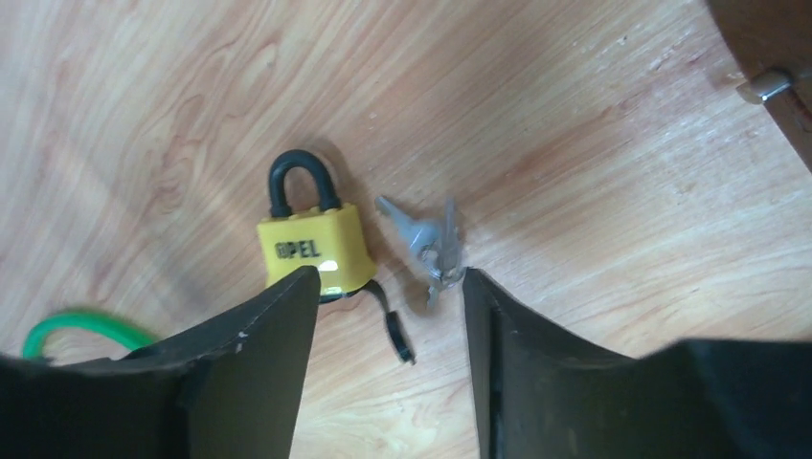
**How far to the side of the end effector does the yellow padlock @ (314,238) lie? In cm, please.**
Left: 3.0 centimetres.

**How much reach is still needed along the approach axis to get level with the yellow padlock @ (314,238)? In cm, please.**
2.4 centimetres.

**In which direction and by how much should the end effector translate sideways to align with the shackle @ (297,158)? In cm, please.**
Left: 3.9 centimetres.

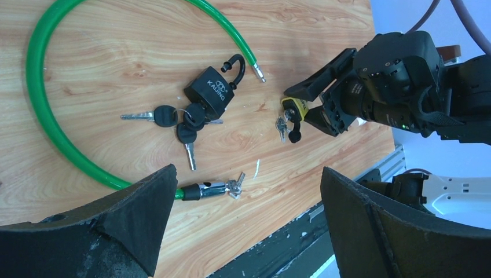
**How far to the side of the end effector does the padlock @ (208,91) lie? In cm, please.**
Left: 5.1 centimetres.

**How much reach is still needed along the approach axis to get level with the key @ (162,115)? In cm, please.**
13.1 centimetres.

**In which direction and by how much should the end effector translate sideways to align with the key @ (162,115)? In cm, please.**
Left: 10.3 centimetres.

